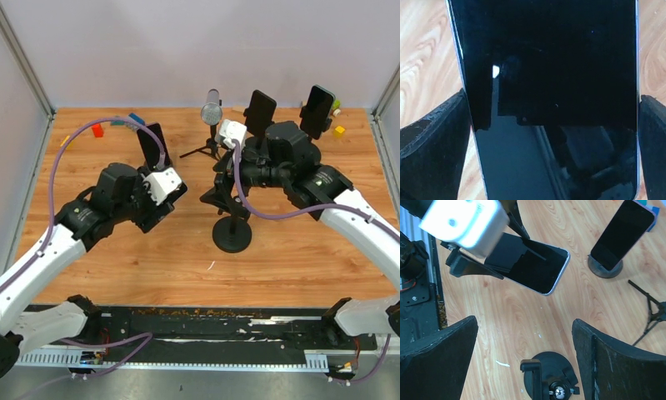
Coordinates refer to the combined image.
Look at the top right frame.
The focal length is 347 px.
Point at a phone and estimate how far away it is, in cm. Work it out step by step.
Pixel: (541, 24)
Edge pixels: (456, 45), (637, 31)
Apparent span = √((637 - 456)² + (45 - 31)²) = 182 px
Real span ≈ 6.9 cm
Depth = focal length · real span / apparent span = 347 · 6.9 / 182 = 13.2 cm
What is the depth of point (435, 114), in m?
0.114
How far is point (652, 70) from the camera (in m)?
0.311
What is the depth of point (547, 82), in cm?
13.6
